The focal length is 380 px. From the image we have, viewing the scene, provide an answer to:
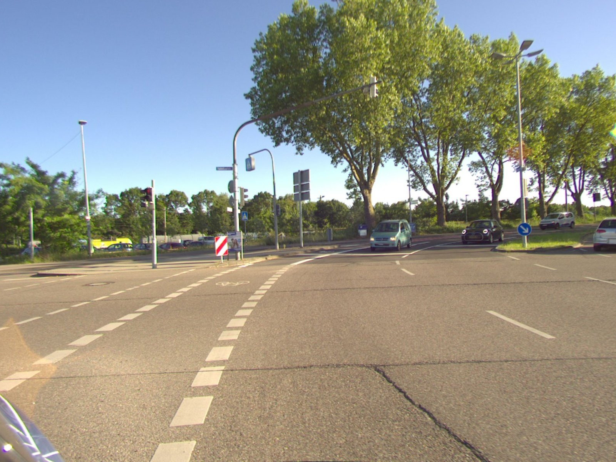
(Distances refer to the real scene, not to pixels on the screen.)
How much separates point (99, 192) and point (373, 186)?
24.1m

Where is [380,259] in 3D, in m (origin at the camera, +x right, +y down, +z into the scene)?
(3.13, 1.18, 16.30)

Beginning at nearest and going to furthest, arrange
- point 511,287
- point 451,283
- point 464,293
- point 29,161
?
point 464,293 → point 511,287 → point 451,283 → point 29,161

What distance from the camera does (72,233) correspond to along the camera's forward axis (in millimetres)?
27186

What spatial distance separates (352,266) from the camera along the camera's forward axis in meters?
13.6

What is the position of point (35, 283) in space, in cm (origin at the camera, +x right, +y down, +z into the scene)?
(-845, 161, 1234)

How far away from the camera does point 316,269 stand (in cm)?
1298

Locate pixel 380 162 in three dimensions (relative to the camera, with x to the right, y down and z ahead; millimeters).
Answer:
(7664, -6989, 39805)

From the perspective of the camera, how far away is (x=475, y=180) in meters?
46.1

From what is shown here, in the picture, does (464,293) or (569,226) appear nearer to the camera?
(464,293)

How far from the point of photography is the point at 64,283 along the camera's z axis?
12.0m

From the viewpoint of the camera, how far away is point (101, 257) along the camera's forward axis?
2583 cm

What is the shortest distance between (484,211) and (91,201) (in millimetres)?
55882

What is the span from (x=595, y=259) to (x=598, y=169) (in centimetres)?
5685

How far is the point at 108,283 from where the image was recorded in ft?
37.6

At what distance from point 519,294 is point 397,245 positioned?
502 inches

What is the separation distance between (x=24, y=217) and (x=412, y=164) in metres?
35.3

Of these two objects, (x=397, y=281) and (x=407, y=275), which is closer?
(x=397, y=281)

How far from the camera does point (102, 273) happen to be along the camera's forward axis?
598 inches

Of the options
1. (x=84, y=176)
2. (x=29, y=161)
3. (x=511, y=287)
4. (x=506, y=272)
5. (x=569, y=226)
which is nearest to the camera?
(x=511, y=287)

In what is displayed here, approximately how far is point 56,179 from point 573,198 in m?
67.2

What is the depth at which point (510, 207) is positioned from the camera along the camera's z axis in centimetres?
6044

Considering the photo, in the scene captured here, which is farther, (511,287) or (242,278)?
(242,278)
